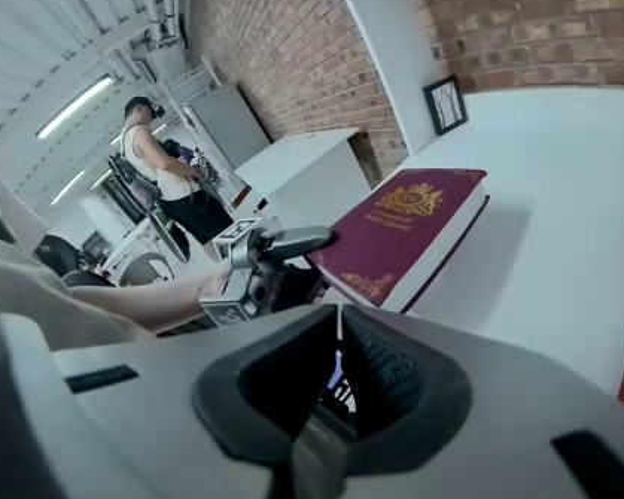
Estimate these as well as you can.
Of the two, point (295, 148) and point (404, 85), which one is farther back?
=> point (295, 148)
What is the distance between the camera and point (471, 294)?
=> 0.258m
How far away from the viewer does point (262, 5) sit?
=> 0.817m
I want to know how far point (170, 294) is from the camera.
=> 0.304m
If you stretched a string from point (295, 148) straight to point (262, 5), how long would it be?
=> 0.925m
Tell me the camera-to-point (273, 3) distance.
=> 0.761m
